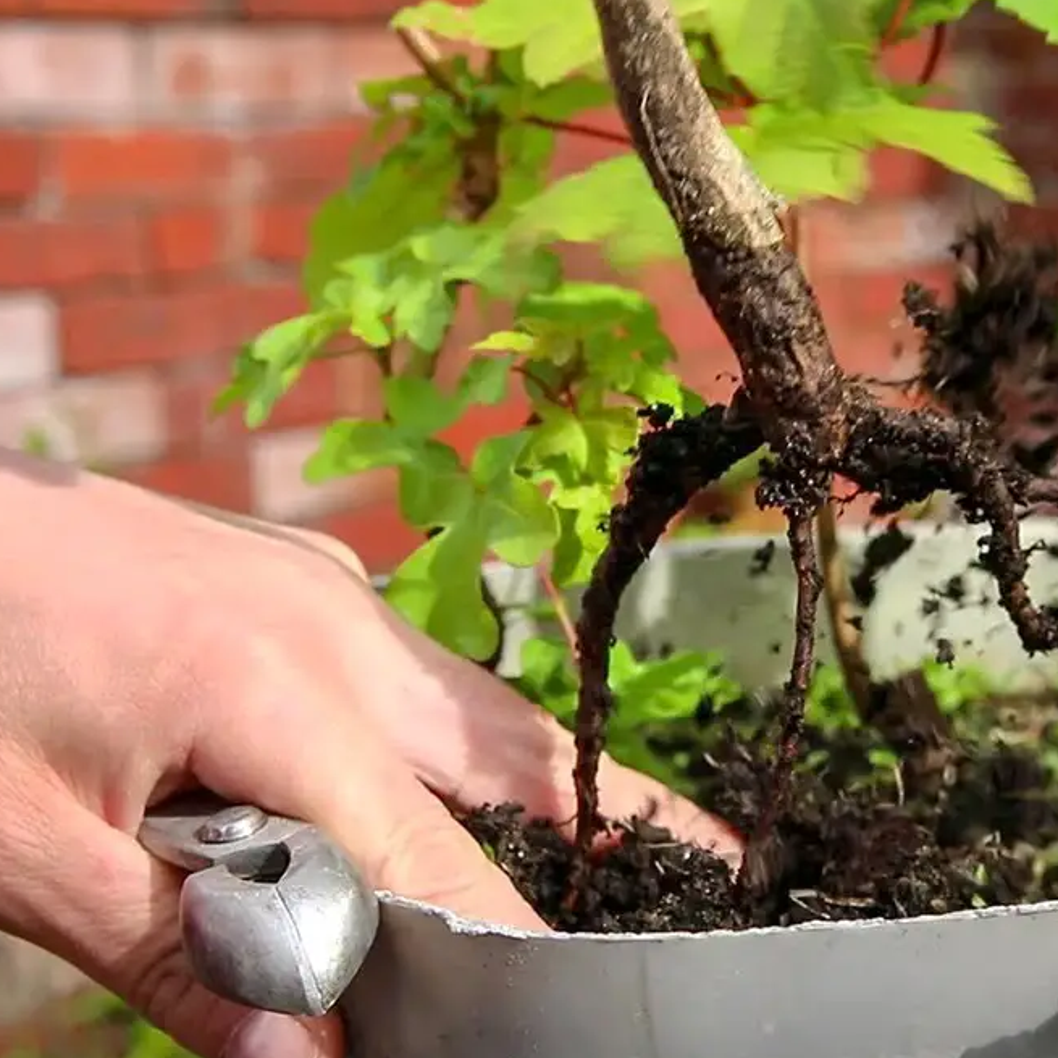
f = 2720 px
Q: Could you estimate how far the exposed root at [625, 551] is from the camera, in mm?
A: 692 mm
